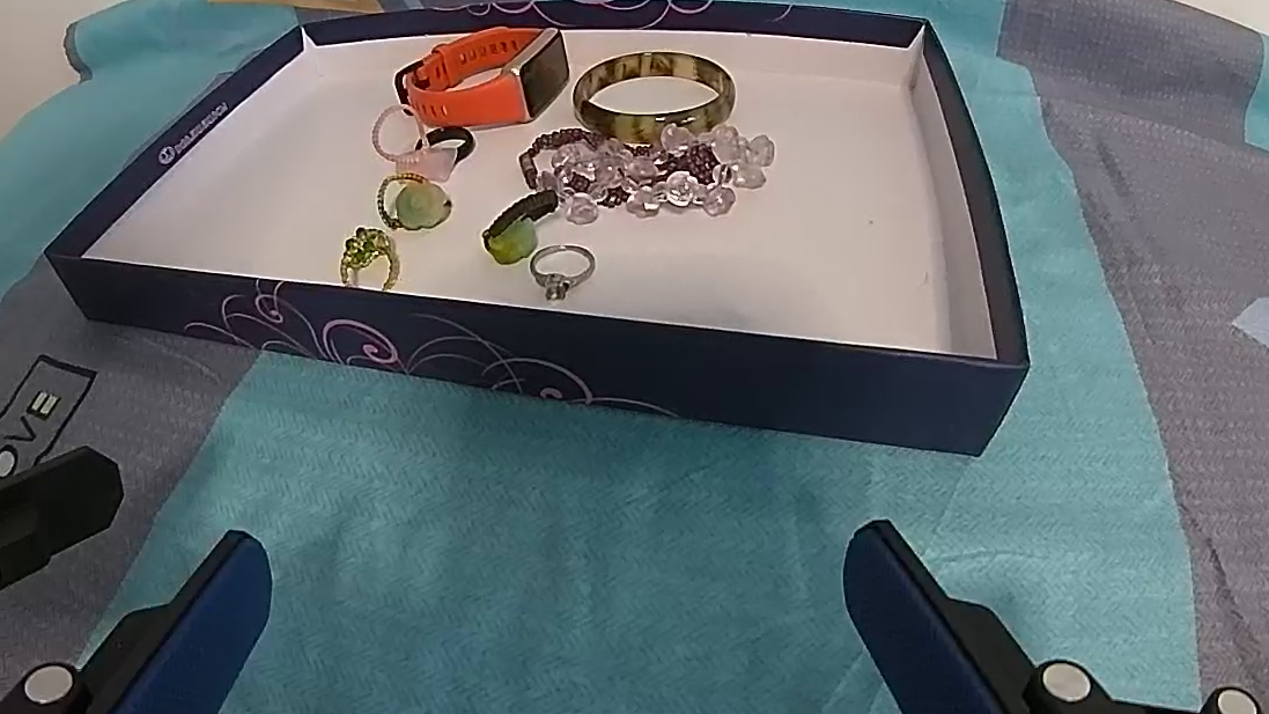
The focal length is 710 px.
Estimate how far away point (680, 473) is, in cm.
15.3
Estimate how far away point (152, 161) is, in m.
0.250
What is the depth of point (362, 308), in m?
0.165
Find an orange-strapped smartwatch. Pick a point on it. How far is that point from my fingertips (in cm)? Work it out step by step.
Where the fingertips would meet: at (560, 533), depth ~ 12.9 cm
Orange-strapped smartwatch: at (525, 58), depth ~ 25.2 cm
Forward = object depth - fingertip depth = 25.2 - 12.9 = 12.3 cm
Right of the fingertips ~ -1.2 cm
Down from the fingertips ~ -14.2 cm
Straight-line distance = sqrt(forward**2 + right**2 + down**2) = sqrt(12.3**2 + (-1.2)**2 + (-14.2)**2) = 18.8 cm
